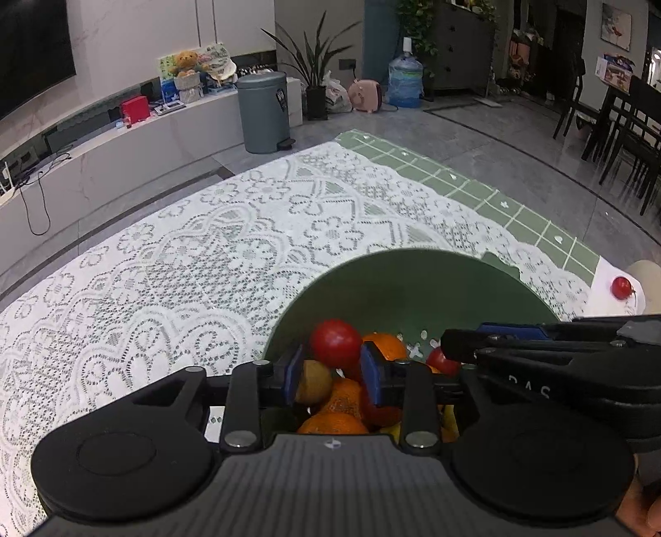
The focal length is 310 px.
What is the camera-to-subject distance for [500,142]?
1.718 m

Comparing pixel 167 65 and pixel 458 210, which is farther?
pixel 167 65

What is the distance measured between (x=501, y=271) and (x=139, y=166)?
158.7 cm

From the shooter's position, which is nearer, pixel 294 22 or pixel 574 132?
pixel 294 22

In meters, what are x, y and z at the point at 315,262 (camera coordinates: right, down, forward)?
(-0.018, -0.013, 0.319)

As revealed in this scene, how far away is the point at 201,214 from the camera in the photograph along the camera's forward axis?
386 millimetres

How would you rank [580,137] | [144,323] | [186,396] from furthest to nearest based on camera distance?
[580,137]
[144,323]
[186,396]

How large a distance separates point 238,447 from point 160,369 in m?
0.220

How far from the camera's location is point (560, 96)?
10.391 feet

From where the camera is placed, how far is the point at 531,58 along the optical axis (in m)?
3.075

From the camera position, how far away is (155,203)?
1.200 metres

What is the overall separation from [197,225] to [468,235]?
344 millimetres

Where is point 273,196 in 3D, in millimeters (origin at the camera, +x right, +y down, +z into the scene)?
(-81, -109, 412)

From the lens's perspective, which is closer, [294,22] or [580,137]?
[294,22]

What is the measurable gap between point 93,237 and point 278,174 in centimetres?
113.7

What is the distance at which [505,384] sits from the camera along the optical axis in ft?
0.263

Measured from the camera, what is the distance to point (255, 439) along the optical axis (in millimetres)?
61

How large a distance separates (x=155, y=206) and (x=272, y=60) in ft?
3.917

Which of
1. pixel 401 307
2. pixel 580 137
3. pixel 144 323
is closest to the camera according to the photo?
pixel 401 307

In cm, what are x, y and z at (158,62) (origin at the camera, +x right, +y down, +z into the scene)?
(-92.8, -113.9, 115.2)

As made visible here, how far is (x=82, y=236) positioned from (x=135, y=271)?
1.187 meters

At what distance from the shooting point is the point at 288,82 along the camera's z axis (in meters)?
1.469

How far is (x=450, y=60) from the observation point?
2.121 m
